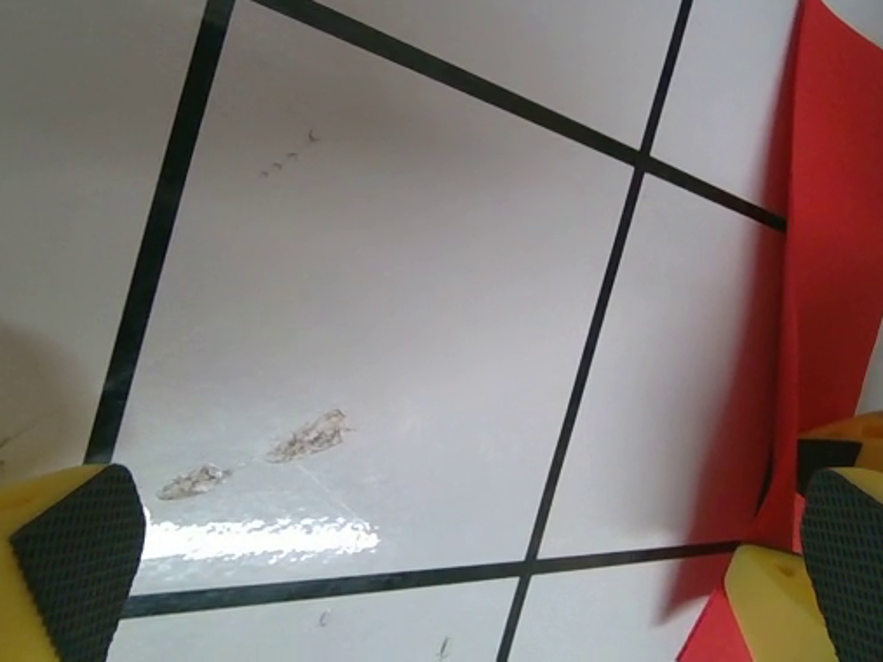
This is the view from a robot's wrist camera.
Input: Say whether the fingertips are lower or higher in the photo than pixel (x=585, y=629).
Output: Higher
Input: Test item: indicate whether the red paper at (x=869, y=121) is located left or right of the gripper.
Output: Right
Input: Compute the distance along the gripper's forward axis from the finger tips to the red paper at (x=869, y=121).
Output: 148 mm
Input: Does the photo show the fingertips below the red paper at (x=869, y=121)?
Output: Yes
